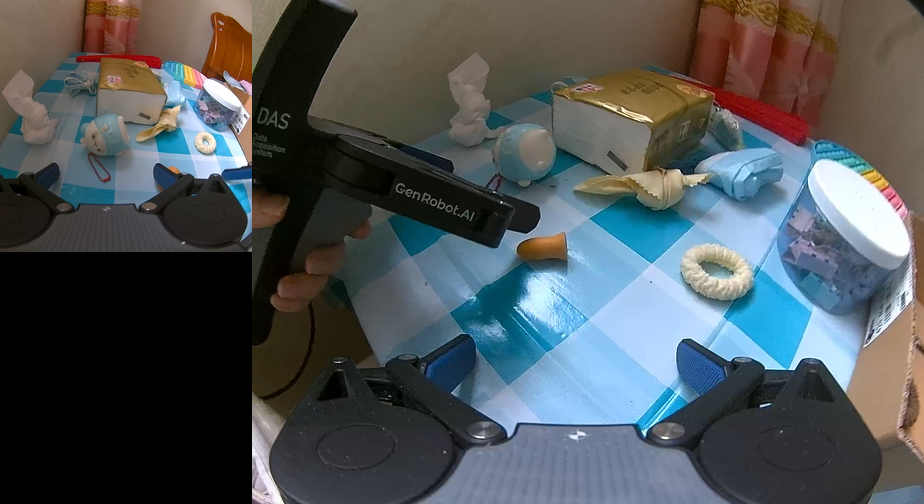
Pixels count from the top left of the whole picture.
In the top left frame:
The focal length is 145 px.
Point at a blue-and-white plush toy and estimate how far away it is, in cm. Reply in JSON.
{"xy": [105, 136], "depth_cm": 14.5}
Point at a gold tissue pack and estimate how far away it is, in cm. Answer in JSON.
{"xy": [127, 91], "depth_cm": 17.9}
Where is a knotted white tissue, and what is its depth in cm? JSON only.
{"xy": [34, 118], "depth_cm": 15.1}
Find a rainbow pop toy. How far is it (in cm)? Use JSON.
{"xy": [187, 73], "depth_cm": 43.4}
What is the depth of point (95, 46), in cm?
56.4
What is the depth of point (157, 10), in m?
0.763
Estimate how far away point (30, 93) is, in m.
0.157
